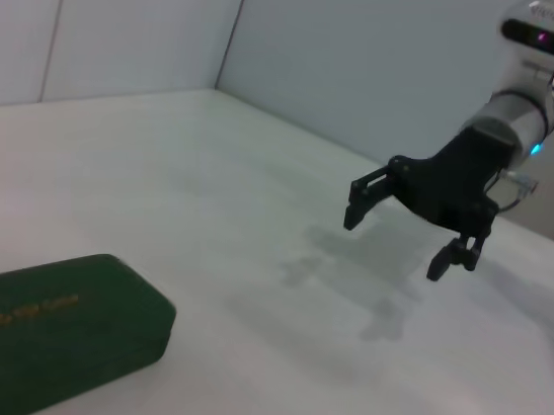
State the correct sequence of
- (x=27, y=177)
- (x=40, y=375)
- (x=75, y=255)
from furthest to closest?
1. (x=27, y=177)
2. (x=75, y=255)
3. (x=40, y=375)

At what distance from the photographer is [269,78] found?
929 mm

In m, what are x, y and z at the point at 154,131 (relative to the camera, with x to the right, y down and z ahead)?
(-0.136, -0.085, 0.682)

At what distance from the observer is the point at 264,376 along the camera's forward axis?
36.1 centimetres

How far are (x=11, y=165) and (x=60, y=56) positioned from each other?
0.596 feet

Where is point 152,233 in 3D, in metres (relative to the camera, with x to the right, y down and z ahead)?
(-0.095, 0.020, 0.468)

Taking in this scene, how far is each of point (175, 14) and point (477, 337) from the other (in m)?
0.527

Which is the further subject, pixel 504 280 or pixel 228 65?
pixel 228 65

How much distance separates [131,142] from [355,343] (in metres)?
0.324

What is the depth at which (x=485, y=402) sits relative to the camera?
0.420 m

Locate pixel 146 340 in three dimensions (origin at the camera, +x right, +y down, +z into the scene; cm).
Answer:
(-7.0, 7.1, 32.9)

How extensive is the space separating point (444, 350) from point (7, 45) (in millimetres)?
452

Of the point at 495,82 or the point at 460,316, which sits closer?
the point at 460,316

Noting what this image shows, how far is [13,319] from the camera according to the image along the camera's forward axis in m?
0.303

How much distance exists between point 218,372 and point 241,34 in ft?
2.232

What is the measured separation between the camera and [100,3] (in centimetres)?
63.9

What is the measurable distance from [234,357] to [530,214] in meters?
1.702

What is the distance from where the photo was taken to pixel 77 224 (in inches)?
17.36

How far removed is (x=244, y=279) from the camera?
455mm

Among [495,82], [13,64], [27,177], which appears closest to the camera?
[27,177]

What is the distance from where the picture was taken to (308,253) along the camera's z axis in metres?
0.536

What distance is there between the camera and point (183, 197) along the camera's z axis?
1.799 ft
